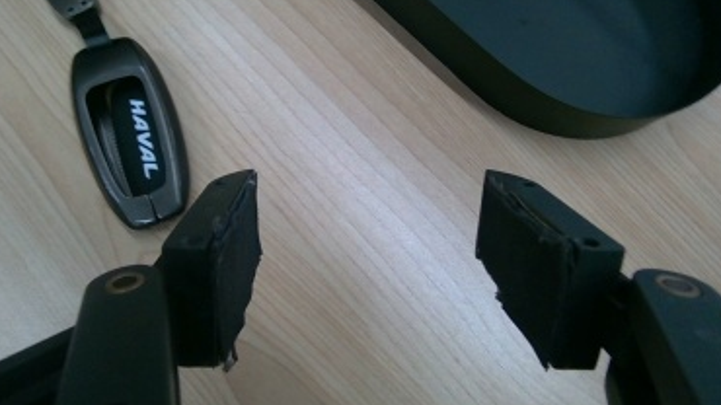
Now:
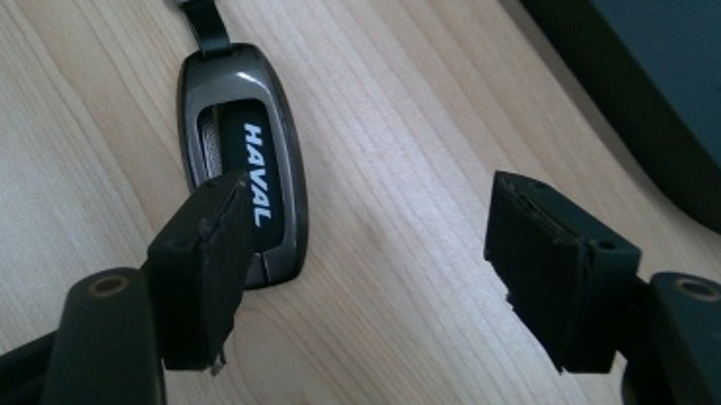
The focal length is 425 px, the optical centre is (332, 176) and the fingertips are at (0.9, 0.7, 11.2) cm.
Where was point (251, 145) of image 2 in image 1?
[137, 115]
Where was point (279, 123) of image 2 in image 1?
[154, 93]
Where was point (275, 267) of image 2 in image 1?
[162, 207]
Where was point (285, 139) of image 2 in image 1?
[160, 105]
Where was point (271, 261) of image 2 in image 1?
[158, 202]
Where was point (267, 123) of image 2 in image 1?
[145, 95]
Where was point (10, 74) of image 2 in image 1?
out of view
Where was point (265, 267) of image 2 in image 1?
[155, 207]
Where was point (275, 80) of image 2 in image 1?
[150, 62]
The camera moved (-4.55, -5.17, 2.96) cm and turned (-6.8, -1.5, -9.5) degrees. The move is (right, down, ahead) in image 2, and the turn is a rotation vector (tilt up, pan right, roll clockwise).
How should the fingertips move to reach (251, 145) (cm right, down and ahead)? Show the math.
Same point in image 1: (137, 115)
Lens distortion: small
Without the rotation = (137, 115) rotated by (6.8, 1.5, 9.5) degrees = (162, 32)
Shift in y = 32 - 145 = -113 px
Pixels from centre = 32 - 176 = -144 px
Depth = (focal length * move down - pixels from centre * move ahead) / shift = (425 * (-5.17) - (-144) * 2.96) / (-113) = (-2197.25 - (-426.24)) / (-113) = -1771.01 / (-113) = 15.7 cm
Right of the camera = (x - centre x) * depth / focal length = (251 - 332) * 15.7 / 425 = -3.0 cm
Down from the camera = (y - centre y) * depth / focal length = (145 - 176) * 15.7 / 425 = -1.1 cm
Offset = (right, down, depth) - fingertips = (-3.0, -1.1, 15.7) - (0.9, 0.7, 11.2) = (-3.9, -1.8, 4.5) cm
If I closed now, would that point be between the fingertips? no
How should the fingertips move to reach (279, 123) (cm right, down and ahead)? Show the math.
Same point in image 1: (154, 93)
Lens distortion: small
Without the rotation = (154, 93) rotated by (6.8, 1.5, 9.5) degrees = (182, 12)
Shift in y = 12 - 123 = -111 px
Pixels from centre = 12 - 176 = -164 px
Depth = (focal length * move down - pixels from centre * move ahead) / shift = (425 * (-5.17) - (-164) * 2.96) / (-111) = (-2197.25 - (-485.44)) / (-111) = -1711.81 / (-111) = 15.4 cm
Right of the camera = (x - centre x) * depth / focal length = (279 - 332) * 15.4 / 425 = -1.9 cm
Down from the camera = (y - centre y) * depth / focal length = (123 - 176) * 15.4 / 425 = -1.9 cm
Offset = (right, down, depth) - fingertips = (-1.9, -1.9, 15.4) - (0.9, 0.7, 11.2) = (-2.8, -2.6, 4.2) cm
If I closed now, would that point be between the fingertips? no
